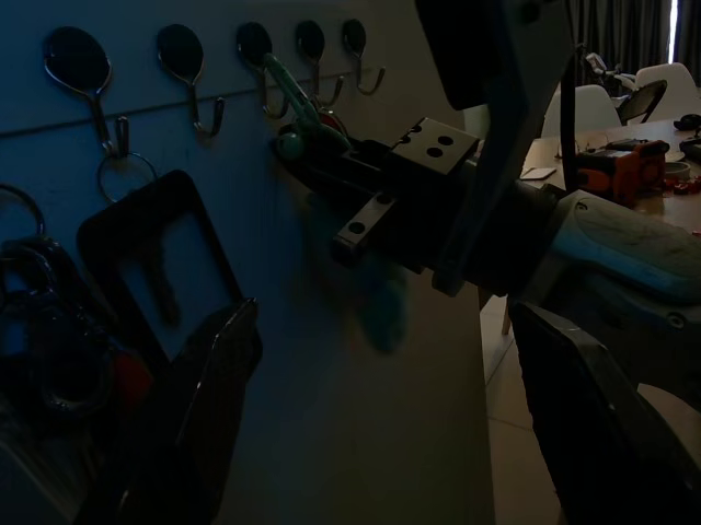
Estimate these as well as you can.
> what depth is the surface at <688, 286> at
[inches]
5.9 in
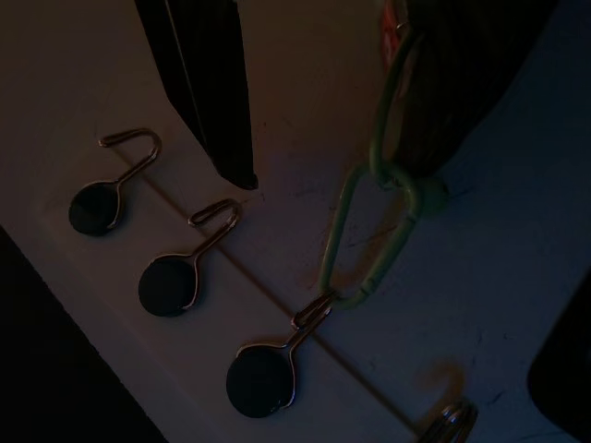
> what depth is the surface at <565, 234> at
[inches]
3.9 in
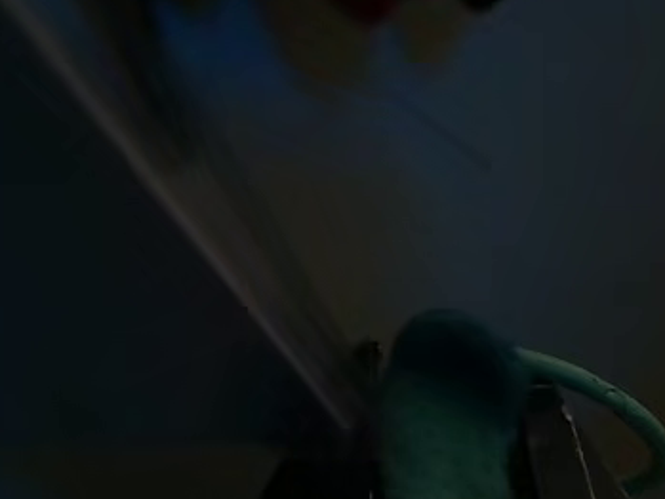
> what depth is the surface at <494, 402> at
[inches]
3.4 in
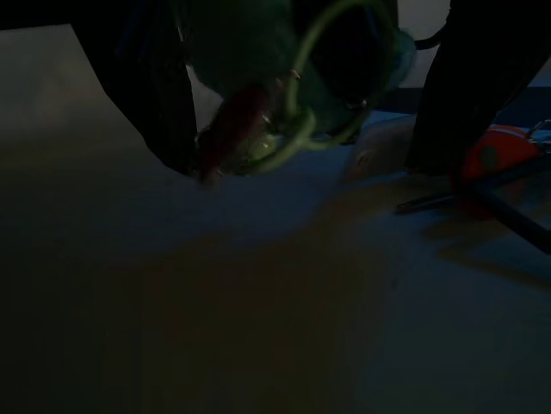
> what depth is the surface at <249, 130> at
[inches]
3.3 in
